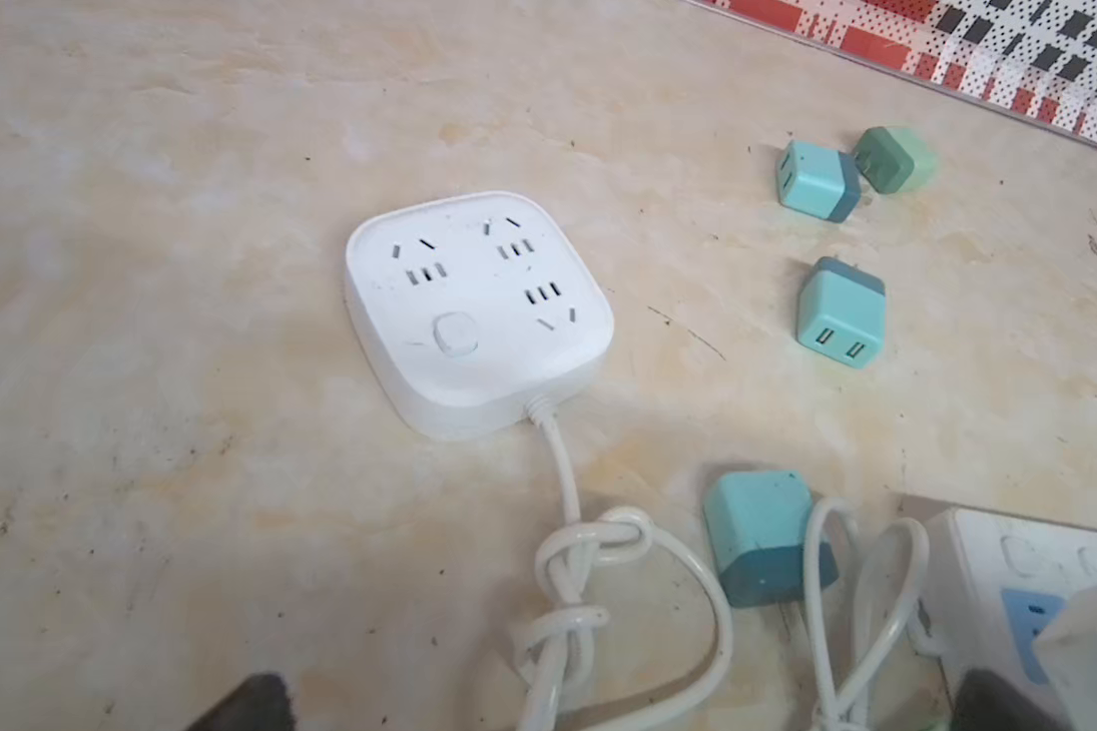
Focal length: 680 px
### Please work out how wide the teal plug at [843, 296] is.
Approximately 4.6 centimeters

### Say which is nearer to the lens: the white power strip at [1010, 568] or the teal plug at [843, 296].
The white power strip

